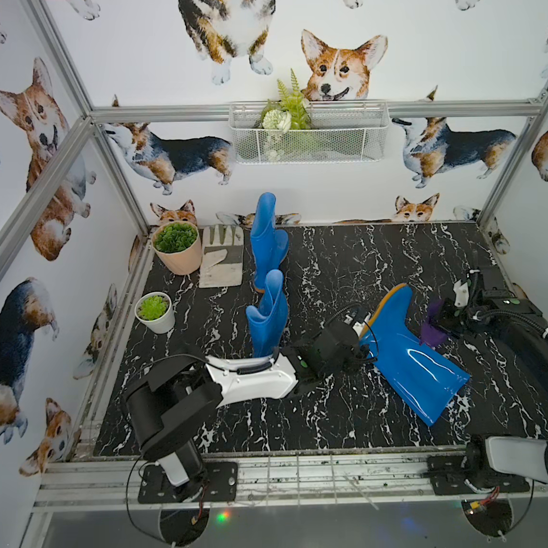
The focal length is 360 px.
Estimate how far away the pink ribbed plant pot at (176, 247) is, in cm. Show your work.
Edges: (176, 220), (176, 274)
Actual size ≈ 16.1 cm
Apparent size = 274 - 220 = 54 px
Distance from the camera = focal length × actual size / apparent size = 360 × 16.1 / 54 = 107.3 cm
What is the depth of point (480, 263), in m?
1.133
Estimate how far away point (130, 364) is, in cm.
93.1
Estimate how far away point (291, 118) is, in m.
0.841
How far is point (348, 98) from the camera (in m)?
0.943
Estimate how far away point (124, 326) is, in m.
1.021
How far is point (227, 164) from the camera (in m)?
1.093
